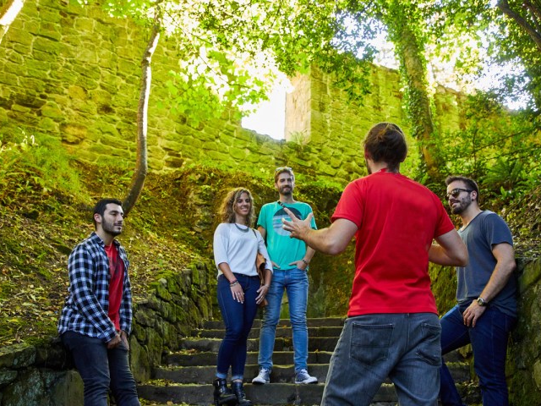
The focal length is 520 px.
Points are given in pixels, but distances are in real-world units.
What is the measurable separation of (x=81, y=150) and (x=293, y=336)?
636 centimetres

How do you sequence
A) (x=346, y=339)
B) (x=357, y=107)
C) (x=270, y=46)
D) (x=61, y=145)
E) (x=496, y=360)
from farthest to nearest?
(x=357, y=107) > (x=61, y=145) > (x=270, y=46) > (x=496, y=360) > (x=346, y=339)

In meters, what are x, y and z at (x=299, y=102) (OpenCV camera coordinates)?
(0.72, -2.48, 12.92)

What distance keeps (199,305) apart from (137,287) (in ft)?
4.53

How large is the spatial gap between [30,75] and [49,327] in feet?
21.7

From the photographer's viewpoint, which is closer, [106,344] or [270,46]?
[106,344]

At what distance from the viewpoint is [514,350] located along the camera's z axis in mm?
3661

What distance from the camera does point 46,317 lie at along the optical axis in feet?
13.0

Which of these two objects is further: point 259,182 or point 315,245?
point 259,182

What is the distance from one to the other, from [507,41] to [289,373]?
4.63m

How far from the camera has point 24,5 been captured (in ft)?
30.4

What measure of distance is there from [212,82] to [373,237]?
22.7 ft

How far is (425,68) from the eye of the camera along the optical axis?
981cm

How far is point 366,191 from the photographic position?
7.15 feet

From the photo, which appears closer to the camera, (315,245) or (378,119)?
(315,245)

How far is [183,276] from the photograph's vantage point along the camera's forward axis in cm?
630

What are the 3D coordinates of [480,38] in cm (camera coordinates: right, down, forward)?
(333, -261, 823)

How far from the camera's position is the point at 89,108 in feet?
31.2

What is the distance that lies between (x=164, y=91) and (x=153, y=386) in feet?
23.0

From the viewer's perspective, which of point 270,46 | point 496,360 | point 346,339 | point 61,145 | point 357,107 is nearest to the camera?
point 346,339

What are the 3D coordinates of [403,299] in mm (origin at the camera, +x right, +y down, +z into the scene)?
(522, 380, 2044)

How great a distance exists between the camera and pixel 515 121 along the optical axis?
244 inches

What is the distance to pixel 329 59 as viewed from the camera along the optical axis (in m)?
7.03
